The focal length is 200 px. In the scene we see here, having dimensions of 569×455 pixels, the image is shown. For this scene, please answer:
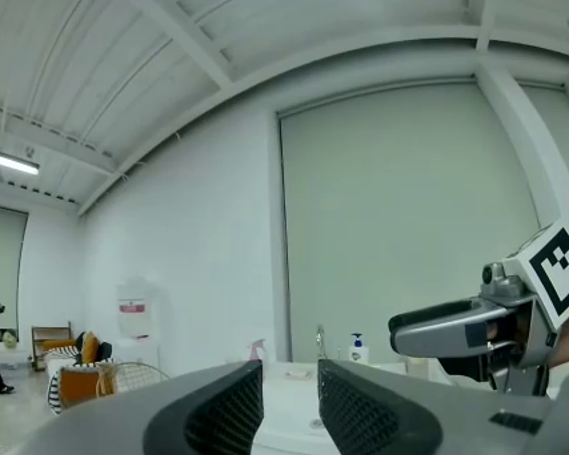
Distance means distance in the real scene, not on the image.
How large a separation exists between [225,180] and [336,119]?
91.8 cm

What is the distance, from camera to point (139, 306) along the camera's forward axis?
1.31m

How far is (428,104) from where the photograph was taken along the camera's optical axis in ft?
3.79

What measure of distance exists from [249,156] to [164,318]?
1393 millimetres

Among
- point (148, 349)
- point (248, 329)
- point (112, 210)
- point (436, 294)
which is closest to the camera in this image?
point (436, 294)

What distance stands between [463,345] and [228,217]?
1.33 metres

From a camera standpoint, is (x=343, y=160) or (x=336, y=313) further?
(x=343, y=160)

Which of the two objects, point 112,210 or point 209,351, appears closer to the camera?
point 209,351

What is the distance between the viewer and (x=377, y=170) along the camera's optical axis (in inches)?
46.02

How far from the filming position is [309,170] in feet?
4.47

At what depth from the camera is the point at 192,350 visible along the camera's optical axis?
1.16 metres

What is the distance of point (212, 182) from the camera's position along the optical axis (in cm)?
150.5

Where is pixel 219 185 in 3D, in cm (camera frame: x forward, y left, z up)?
(146.3, 47.6, 31.5)

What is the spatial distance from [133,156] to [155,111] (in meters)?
0.60

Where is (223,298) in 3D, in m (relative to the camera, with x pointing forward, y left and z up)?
(1.166, 0.384, -0.433)

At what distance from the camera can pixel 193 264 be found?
4.444ft

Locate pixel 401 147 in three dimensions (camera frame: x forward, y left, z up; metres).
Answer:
(1.149, -0.726, 0.532)

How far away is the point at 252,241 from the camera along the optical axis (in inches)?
46.85

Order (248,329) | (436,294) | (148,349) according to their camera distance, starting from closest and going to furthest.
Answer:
(436,294) < (248,329) < (148,349)

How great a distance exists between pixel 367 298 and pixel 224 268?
871 millimetres

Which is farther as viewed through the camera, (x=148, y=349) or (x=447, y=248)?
(x=148, y=349)

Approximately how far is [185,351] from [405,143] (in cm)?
205.0

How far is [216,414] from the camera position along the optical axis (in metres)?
0.06
